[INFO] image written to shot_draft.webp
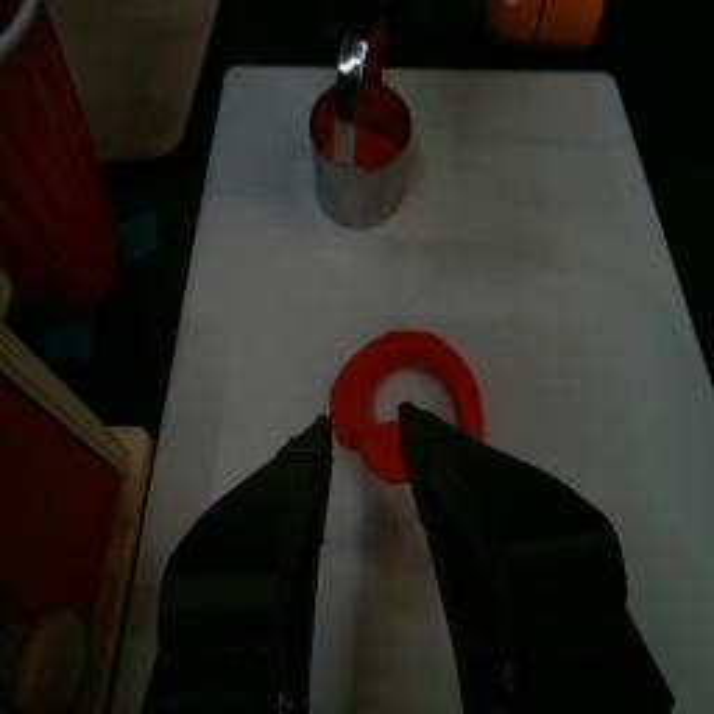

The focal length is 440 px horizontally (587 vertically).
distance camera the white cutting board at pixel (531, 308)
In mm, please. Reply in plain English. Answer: The white cutting board at pixel (531, 308) sits about 210 mm away.
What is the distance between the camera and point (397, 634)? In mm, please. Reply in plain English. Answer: Its depth is about 160 mm.
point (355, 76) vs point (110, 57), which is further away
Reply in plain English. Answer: That would be point (110, 57).
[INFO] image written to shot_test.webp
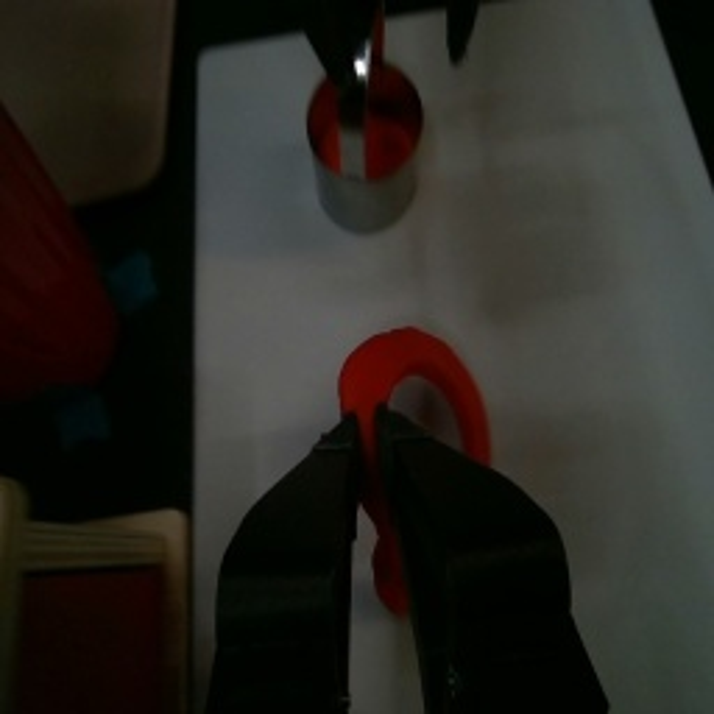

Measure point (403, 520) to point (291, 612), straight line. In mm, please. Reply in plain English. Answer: Best guess: 51 mm.
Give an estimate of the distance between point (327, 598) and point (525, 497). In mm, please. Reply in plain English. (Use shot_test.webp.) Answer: 40 mm or so.
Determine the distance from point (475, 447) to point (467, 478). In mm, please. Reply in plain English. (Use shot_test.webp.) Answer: Close to 68 mm.
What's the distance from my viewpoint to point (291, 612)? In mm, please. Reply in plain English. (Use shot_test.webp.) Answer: 70 mm from the camera.
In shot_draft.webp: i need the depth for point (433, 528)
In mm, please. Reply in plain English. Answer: Estimated at 119 mm.
